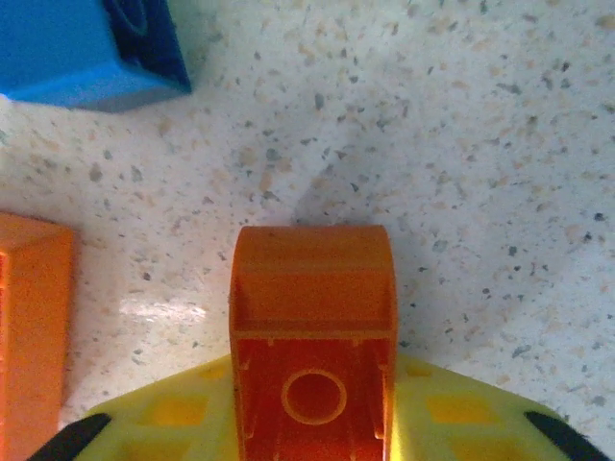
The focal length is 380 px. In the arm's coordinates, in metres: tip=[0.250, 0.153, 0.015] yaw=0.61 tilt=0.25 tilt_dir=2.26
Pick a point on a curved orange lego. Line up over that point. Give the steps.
Curved orange lego: pixel (312, 327)
Where the gripper would land: (314, 373)
Error right in the image: about 0.000 m
Error up in the image: about 0.022 m
Image right, in the arm's axes = (cos(yaw), sin(yaw)) = (cos(0.61), sin(0.61)) = (0.820, 0.573)
Image up, in the arm's axes = (-sin(yaw), cos(yaw)) = (-0.573, 0.820)
Move = error right * image right + error up * image up = 0.000 * (0.820, 0.573) + 0.022 * (-0.573, 0.820) = (-0.013, 0.018) m
Target = tip + move = (0.250, 0.153) + (-0.013, 0.018) = (0.237, 0.171) m
Length of the move = sqrt((-0.013)^2 + 0.018^2) = 0.022 m
Lined up already (within 0.02 m)? 0.022 >= 0.02, so no
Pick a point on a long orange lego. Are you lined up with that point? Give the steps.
Long orange lego: pixel (29, 327)
Where the gripper would land: (314, 373)
Error right in the image: about -0.061 m
Error up in the image: about 0.017 m
Image right, in the arm's axes = (cos(yaw), sin(yaw)) = (cos(0.61), sin(0.61)) = (0.820, 0.573)
Image up, in the arm's axes = (-sin(yaw), cos(yaw)) = (-0.573, 0.820)
Move = error right * image right + error up * image up = -0.061 * (0.820, 0.573) + 0.017 * (-0.573, 0.820) = (-0.060, -0.021) m
Target = tip + move = (0.250, 0.153) + (-0.060, -0.021) = (0.190, 0.132) m
Length of the move = sqrt((-0.060)^2 + (-0.021)^2) = 0.064 m
Lined up (within 0.02 m)? 0.064 >= 0.02, so no
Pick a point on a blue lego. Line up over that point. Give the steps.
Blue lego: pixel (82, 48)
Where the gripper would land: (314, 373)
Error right in the image: about -0.032 m
Error up in the image: about 0.069 m
Image right, in the arm's axes = (cos(yaw), sin(yaw)) = (cos(0.61), sin(0.61)) = (0.820, 0.573)
Image up, in the arm's axes = (-sin(yaw), cos(yaw)) = (-0.573, 0.820)
Move = error right * image right + error up * image up = -0.032 * (0.820, 0.573) + 0.069 * (-0.573, 0.820) = (-0.066, 0.038) m
Target = tip + move = (0.250, 0.153) + (-0.066, 0.038) = (0.184, 0.191) m
Length of the move = sqrt((-0.066)^2 + 0.038^2) = 0.076 m
Lined up already (within 0.02 m)? 0.076 >= 0.02, so no
